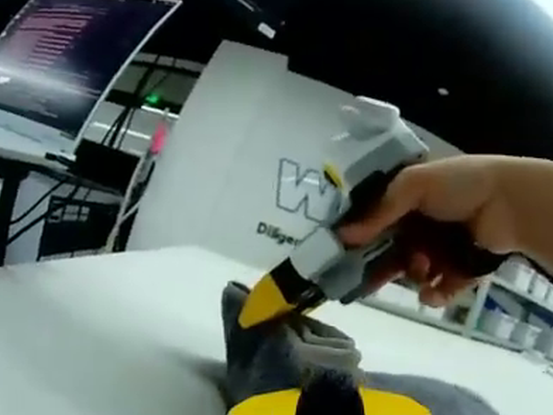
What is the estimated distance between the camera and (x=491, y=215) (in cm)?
15.9

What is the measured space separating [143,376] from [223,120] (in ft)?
8.999

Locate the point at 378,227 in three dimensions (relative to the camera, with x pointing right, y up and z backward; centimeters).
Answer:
(6.4, -1.2, -18.1)

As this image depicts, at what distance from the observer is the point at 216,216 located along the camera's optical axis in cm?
276.8

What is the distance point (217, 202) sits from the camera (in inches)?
109.26

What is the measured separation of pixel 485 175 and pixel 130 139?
3.741 meters

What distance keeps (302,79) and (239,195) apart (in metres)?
1.391

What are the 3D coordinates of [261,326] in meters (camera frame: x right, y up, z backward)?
(-0.012, -0.082, -0.196)

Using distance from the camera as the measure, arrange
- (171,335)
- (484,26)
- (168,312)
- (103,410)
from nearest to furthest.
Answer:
(103,410) < (171,335) < (168,312) < (484,26)

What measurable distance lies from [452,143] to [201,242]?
2.897 m

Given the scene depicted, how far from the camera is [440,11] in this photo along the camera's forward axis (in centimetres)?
164.8

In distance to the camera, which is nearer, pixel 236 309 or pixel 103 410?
pixel 103 410

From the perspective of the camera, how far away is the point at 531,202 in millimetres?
136

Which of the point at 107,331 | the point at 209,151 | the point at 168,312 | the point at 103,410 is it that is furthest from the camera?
the point at 209,151

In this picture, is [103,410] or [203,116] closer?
[103,410]

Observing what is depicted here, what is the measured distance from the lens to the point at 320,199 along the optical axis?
9.426ft

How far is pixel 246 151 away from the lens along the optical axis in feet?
9.345

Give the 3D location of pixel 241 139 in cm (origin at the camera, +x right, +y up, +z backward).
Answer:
(-33.0, 63.9, -273.9)

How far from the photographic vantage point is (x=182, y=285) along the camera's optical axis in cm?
47.5

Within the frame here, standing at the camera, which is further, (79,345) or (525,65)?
(525,65)

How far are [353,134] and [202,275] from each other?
49.5cm

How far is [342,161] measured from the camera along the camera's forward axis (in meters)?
0.206

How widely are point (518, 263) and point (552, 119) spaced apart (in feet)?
5.015
